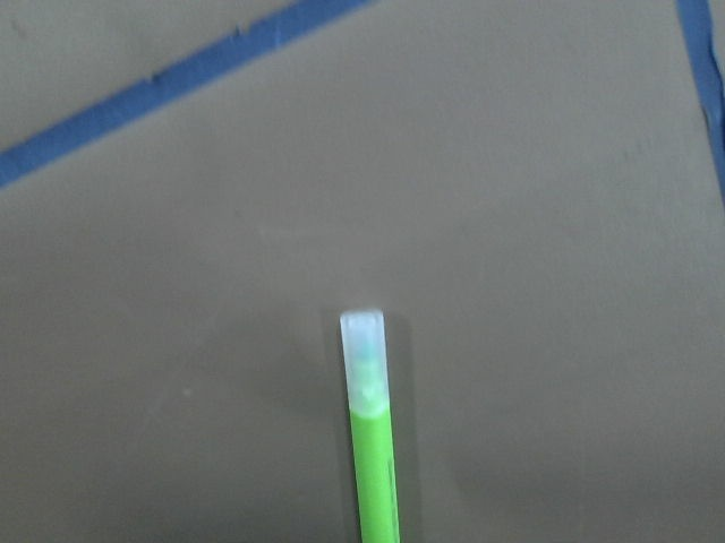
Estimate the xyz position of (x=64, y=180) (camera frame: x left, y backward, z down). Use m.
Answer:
(0.101, -0.177, -0.032)

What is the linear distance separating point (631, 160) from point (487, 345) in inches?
3.27

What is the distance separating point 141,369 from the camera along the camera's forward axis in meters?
0.199

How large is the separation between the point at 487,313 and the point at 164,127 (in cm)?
13.1

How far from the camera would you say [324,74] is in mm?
170

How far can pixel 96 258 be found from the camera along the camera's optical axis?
186mm

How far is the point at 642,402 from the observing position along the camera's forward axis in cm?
21.1

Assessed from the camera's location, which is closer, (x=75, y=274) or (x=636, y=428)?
(x=75, y=274)

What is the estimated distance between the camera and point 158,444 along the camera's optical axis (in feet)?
0.687

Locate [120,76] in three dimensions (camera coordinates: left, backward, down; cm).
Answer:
(7.7, -16.8, -6.3)

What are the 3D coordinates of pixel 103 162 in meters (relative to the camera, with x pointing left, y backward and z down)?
(0.087, -0.176, -0.037)

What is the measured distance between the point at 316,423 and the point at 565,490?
0.110m

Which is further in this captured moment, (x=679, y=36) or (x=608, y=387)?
(x=608, y=387)

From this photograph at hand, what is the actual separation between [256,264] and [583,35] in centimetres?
13.3

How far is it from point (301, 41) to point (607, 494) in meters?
0.217

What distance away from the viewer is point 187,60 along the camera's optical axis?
16.7cm

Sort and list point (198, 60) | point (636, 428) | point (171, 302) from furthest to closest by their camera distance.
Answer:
point (636, 428), point (171, 302), point (198, 60)

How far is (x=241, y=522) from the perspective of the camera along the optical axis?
0.731ft

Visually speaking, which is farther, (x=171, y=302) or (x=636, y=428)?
(x=636, y=428)

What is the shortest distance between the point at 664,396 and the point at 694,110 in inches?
4.33

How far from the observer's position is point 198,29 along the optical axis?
0.540 ft

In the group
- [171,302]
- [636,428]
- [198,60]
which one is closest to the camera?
[198,60]

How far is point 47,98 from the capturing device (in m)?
0.169
